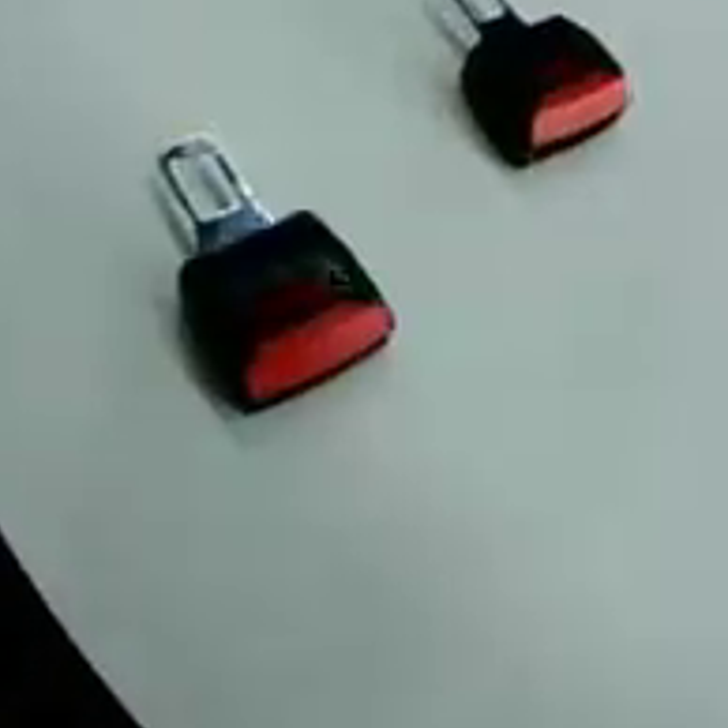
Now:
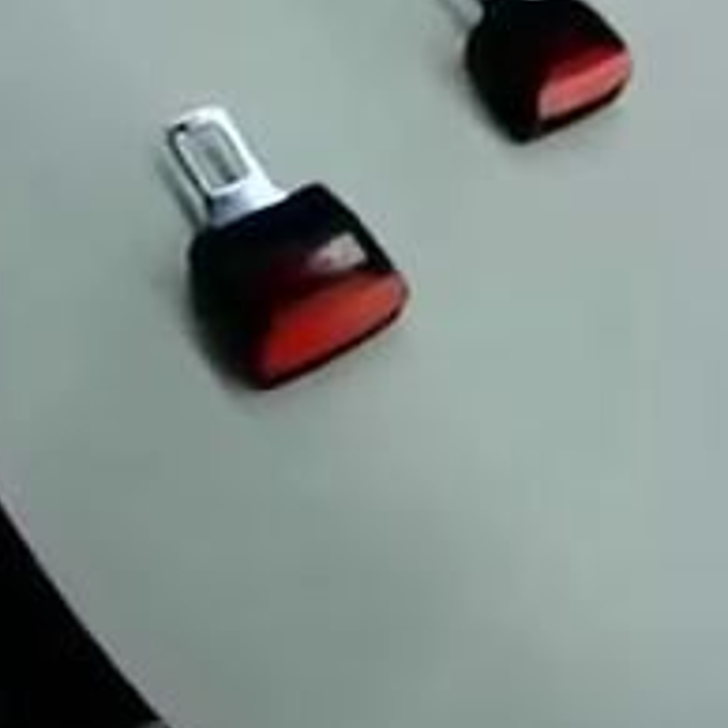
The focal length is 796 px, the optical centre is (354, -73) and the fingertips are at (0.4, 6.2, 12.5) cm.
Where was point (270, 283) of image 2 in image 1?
[258, 309]
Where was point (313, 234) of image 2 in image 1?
[301, 261]
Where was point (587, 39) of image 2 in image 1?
[584, 64]
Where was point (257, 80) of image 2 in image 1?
[251, 104]
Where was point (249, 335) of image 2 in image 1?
[237, 360]
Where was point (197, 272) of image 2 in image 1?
[186, 296]
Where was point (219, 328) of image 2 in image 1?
[208, 352]
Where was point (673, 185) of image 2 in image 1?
[670, 208]
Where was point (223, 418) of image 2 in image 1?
[212, 441]
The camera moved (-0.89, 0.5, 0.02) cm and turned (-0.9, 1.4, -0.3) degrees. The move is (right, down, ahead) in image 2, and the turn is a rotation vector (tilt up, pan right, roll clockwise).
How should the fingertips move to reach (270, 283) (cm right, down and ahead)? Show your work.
Same point in image 1: (258, 309)
Lens distortion: too large to triangulate
Depth ≈ 19.4 cm
Right of the camera ≈ -2.2 cm
Down from the camera ≈ 9.4 cm
From the fingertips = (right, down, depth) − fingertips = (-2.2, 9.4, 19.4) − (0.4, 6.2, 12.5) = (-2.6, 3.2, 6.9) cm
Would closing now pinch that exact spot? no
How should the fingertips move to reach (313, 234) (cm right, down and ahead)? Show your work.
Same point in image 1: (301, 261)
Lens distortion: noticeable, but triangulation still works here
Without the rotation = (301, 261) rotated by (0.9, -1.4, 0.3) degrees = (280, 247)
Parallax in x = 280 − 313 = -33 px
Pixels from centre = 280 − 354 = -74 px
Depth = (focal length × move right − pixels from centre × move ahead) / parallax = (796 × (-0.89) − (-74) × 0.02) / (-33) = (-708.44 − (-1.48)) / (-33) = -706.96 / (-33) = 21.4 cm
Right of the camera ≈ -1.2 cm
Down from the camera ≈ 8.7 cm
From the fingertips = (right, down, depth) − fingertips = (-1.2, 8.7, 21.4) − (0.4, 6.2, 12.5) = (-1.6, 2.5, 8.9) cm
Would closing now pinch that exact spot? no
